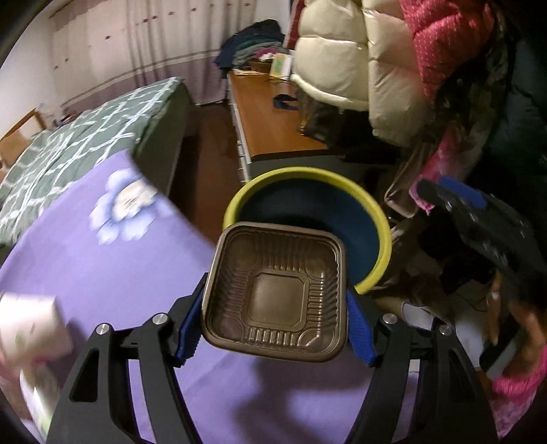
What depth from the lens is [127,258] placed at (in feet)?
0.594

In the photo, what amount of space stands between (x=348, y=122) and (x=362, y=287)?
1.103 feet

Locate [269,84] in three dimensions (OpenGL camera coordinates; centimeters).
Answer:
(-1.1, 90.9, -114.1)

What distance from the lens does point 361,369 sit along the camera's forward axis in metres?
0.125

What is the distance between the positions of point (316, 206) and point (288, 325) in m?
0.309

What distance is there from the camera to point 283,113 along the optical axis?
799mm

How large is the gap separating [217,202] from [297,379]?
127.0 cm

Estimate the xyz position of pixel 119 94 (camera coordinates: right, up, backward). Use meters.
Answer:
(-2.027, 1.759, -1.839)

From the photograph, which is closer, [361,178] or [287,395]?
[287,395]

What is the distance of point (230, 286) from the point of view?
0.105 m

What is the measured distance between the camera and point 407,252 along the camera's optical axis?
1.390ft

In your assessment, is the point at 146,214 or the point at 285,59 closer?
the point at 146,214

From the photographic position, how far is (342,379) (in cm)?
12.1

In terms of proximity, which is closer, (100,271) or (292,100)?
(100,271)

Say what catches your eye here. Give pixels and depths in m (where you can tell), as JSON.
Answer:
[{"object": "paper cup", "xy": [30, 328]}, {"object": "wooden desk", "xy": [273, 129], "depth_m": 0.700}, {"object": "green-labelled bottle", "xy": [37, 402]}, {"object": "purple tablecloth", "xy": [102, 273], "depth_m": 0.167}, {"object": "brown ribbed plastic tray", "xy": [277, 290], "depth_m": 0.105}, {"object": "pink sleeve", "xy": [525, 384]}]

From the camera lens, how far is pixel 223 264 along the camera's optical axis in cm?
10.6

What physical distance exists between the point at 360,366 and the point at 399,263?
41.7 cm

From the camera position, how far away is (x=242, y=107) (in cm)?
87.1
